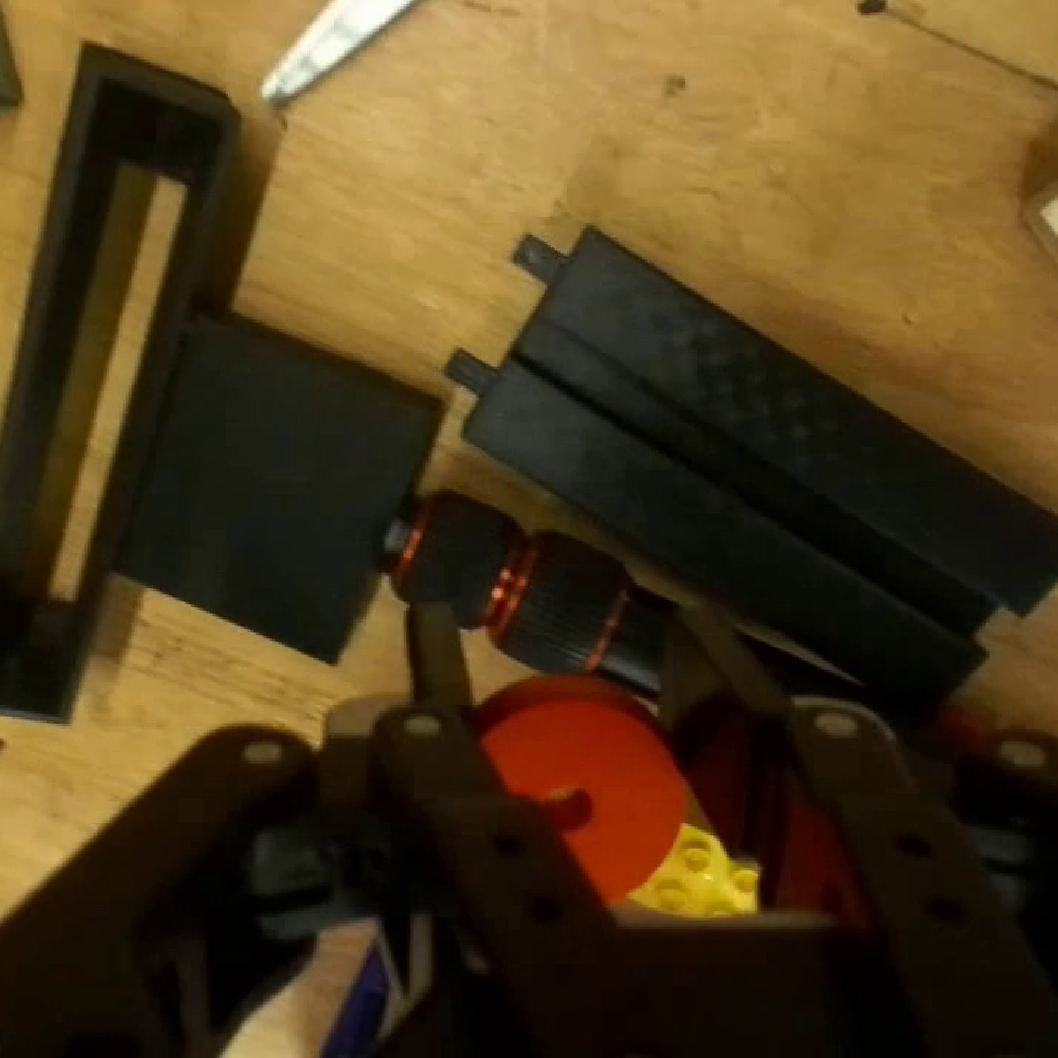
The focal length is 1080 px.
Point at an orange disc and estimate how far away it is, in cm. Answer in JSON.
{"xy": [573, 739], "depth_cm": 16.1}
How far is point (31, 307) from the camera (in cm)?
28.1
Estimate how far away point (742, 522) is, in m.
0.290
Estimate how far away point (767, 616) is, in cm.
29.8
